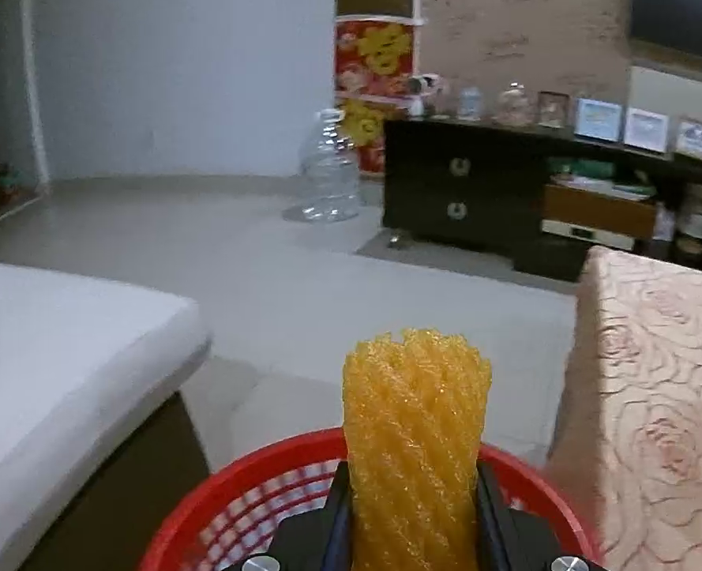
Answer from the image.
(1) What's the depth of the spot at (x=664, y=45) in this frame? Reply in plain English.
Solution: It's 1.22 m away.
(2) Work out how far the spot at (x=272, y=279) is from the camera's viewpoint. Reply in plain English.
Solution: It's roughly 1.51 m from the lens.
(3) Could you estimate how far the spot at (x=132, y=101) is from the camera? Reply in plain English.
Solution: I'd say 2.44 m.
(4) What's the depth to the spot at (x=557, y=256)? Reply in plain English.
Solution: The depth is 1.41 m.
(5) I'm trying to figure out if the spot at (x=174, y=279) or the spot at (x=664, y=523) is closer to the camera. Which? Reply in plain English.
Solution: I'd say the spot at (x=664, y=523).
